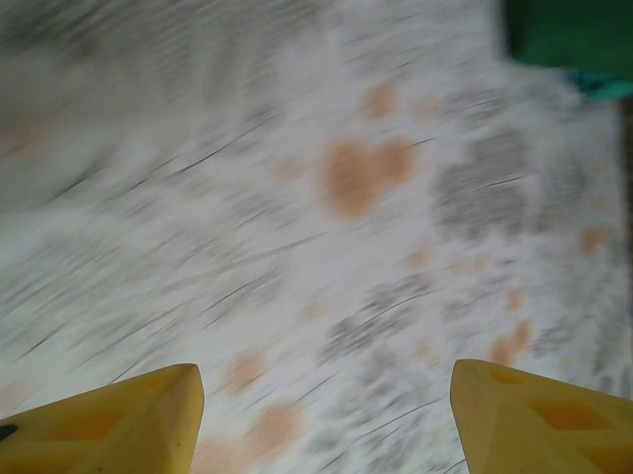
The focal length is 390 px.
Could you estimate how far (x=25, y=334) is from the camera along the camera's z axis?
0.446 ft

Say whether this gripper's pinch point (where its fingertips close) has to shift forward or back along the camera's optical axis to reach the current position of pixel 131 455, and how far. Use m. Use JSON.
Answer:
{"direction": "back", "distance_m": 0.032}

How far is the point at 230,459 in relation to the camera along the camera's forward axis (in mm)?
183

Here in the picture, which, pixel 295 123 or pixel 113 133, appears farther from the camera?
pixel 295 123

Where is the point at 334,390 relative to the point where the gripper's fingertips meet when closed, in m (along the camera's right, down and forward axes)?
(0.007, 0.053, 0.127)

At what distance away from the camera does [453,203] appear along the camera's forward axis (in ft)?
0.94

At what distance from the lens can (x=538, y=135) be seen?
1.208 feet

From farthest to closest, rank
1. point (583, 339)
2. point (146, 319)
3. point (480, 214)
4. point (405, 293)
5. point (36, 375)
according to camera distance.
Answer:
point (583, 339) → point (480, 214) → point (405, 293) → point (146, 319) → point (36, 375)

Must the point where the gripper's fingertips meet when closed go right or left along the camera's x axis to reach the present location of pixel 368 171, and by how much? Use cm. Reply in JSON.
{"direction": "right", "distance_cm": 2.8}

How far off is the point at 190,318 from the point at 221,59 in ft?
0.39

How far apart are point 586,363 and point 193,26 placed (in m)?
0.52

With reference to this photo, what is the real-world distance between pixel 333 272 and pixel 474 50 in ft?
0.72

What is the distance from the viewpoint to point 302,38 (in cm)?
20.6

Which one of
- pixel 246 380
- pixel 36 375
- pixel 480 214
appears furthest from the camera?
pixel 480 214

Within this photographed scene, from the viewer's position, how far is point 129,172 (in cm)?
15.6

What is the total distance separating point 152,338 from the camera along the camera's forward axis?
0.16m

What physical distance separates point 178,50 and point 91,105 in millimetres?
45

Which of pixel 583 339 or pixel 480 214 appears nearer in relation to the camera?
pixel 480 214

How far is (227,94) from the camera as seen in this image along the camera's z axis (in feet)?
0.59

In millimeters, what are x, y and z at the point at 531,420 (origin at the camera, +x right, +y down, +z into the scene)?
(35, 30, 63)

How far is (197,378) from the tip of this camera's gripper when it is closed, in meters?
0.03

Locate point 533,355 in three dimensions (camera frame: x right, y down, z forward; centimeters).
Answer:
(20.4, 11.3, 36.4)

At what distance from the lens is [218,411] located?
17.9 centimetres

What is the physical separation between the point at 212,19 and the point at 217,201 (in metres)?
0.08

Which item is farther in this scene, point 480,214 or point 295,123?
point 480,214

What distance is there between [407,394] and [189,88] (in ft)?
0.74

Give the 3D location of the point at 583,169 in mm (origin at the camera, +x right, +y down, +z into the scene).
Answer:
(299, -78, 433)
